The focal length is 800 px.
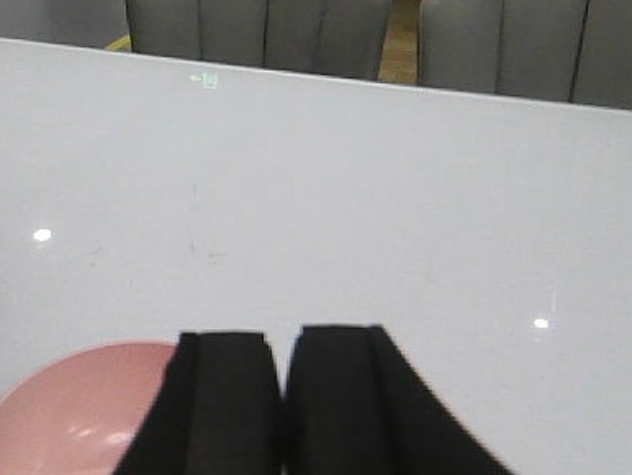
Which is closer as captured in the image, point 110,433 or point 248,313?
point 110,433

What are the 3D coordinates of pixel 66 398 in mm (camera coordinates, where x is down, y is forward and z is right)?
(84, 422, -130)

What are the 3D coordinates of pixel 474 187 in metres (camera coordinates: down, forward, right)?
(-0.044, 0.720, 0.139)

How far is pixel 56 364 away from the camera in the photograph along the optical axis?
420 mm

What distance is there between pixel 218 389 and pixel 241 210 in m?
0.58

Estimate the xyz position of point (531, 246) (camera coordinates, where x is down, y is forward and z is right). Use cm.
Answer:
(0.6, 64.3, 16.6)

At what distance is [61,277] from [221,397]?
52.0 centimetres

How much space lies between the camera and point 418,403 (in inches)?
3.84

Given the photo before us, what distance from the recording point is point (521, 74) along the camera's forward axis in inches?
50.90

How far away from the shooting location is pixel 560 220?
2.222 feet

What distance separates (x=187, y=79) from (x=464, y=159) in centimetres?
35.0

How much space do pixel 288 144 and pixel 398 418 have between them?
0.70 metres

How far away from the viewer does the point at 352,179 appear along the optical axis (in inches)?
28.60

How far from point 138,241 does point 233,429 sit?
1.820 ft

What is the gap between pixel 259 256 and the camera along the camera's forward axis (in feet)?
2.03

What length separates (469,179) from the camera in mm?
731

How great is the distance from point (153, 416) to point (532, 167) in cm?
69.8

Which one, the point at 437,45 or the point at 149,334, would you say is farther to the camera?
the point at 437,45

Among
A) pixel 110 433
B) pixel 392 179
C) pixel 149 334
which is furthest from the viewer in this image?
pixel 392 179

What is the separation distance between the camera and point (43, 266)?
1.960ft

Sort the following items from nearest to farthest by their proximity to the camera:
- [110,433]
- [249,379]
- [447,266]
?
[249,379] < [110,433] < [447,266]

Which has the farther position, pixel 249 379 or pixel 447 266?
pixel 447 266

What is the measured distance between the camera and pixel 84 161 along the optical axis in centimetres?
74.7
